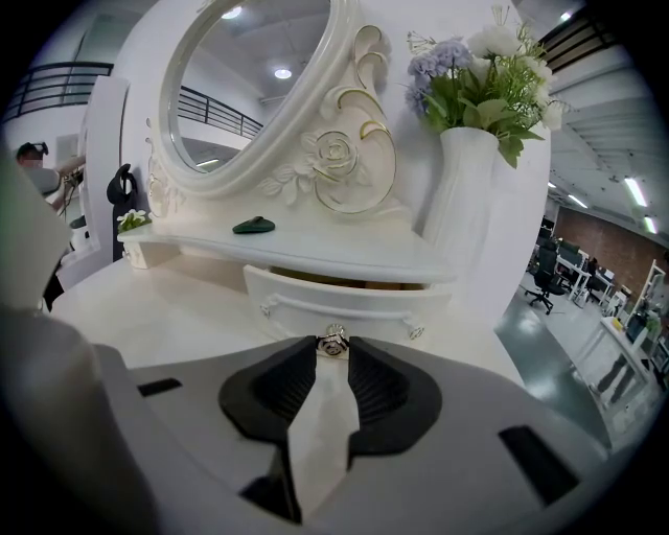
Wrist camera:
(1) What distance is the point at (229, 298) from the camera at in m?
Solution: around 0.201 m
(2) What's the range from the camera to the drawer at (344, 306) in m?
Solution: around 0.119 m
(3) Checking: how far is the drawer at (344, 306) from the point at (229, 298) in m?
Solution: around 0.181 m
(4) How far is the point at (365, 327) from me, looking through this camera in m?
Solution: around 0.123 m
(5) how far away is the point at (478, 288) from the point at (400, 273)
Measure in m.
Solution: around 0.184 m
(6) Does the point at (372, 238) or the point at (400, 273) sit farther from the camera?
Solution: the point at (372, 238)
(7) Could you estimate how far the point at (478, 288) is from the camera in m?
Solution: around 0.186 m
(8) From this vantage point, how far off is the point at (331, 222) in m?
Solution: around 0.236 m
